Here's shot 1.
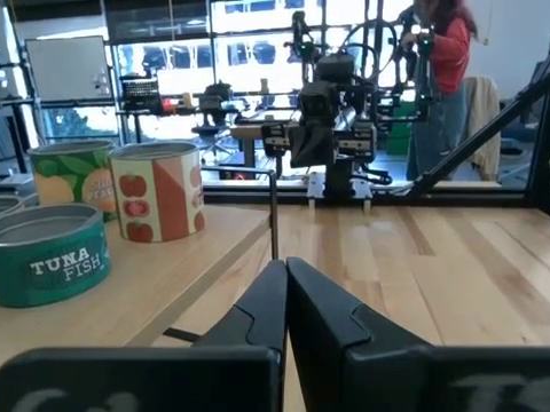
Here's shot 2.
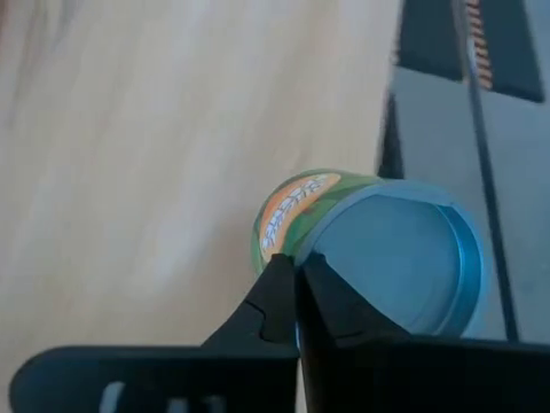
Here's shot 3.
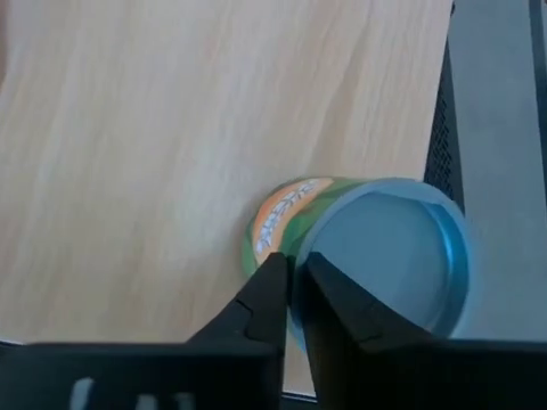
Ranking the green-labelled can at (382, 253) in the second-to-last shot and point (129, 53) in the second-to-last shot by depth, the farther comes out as point (129, 53) in the second-to-last shot.
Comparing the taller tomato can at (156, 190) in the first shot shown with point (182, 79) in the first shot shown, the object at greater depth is point (182, 79) in the first shot shown.
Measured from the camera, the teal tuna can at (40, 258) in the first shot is 16.5 centimeters away.
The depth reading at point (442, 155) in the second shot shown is 162.6 centimeters.
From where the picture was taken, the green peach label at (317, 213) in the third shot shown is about 10.9 centimeters away.
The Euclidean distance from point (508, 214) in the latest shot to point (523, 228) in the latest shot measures 8.8 centimeters.
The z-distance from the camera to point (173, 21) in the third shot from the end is 385.3 centimeters.
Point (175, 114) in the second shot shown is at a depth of 19.3 centimeters.
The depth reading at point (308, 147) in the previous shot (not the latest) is 22.3 centimeters.
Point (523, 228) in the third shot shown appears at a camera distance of 143.2 centimeters.
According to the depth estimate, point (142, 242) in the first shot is 24.2 centimeters from the camera.
